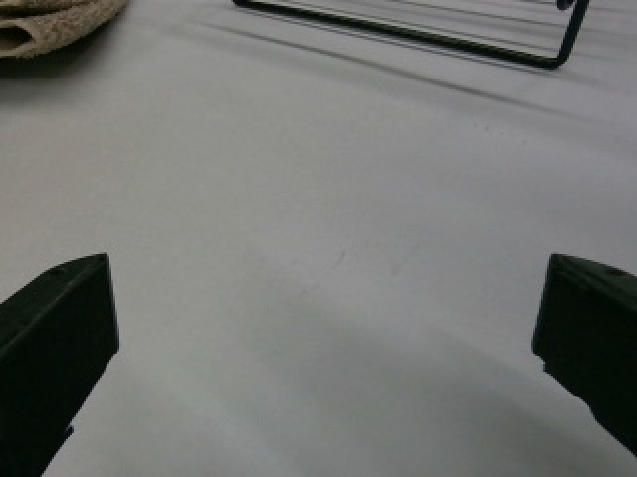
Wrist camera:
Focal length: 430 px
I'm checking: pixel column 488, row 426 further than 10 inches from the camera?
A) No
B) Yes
A
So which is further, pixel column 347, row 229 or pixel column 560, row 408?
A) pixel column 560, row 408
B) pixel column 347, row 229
B
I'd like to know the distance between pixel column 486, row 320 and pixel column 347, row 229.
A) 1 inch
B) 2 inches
B
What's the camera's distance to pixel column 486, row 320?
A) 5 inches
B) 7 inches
A
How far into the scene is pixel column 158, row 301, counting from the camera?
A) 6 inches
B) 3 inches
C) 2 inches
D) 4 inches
A
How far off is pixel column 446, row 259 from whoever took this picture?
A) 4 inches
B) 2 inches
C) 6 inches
C
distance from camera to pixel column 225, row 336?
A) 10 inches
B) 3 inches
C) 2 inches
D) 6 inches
D
